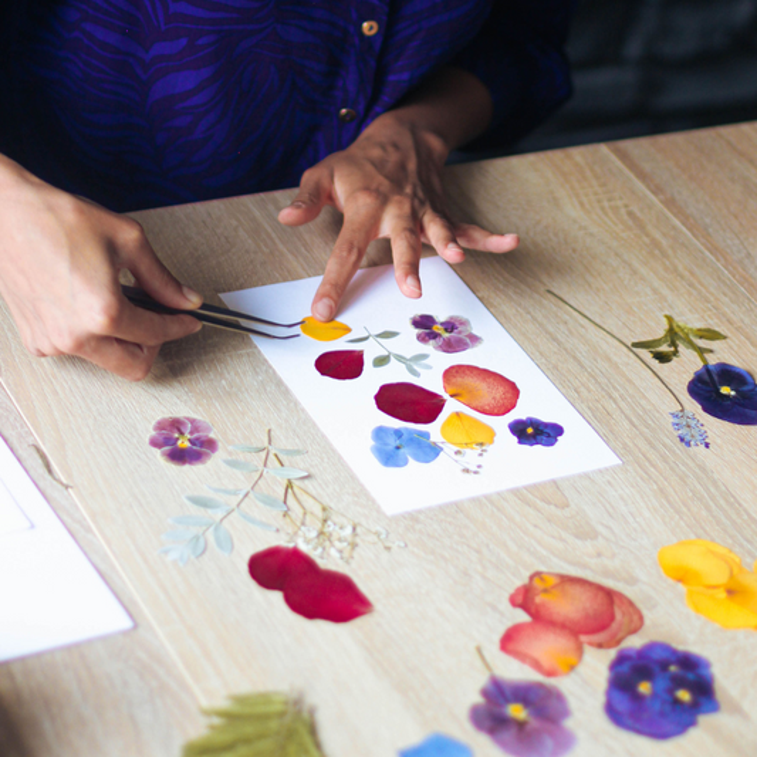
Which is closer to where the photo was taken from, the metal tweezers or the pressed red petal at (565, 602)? the pressed red petal
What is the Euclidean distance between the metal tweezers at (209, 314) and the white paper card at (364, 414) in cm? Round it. around 11 cm
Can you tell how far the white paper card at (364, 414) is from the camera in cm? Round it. around 75 cm
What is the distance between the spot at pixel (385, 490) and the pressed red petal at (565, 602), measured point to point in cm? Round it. around 12 cm
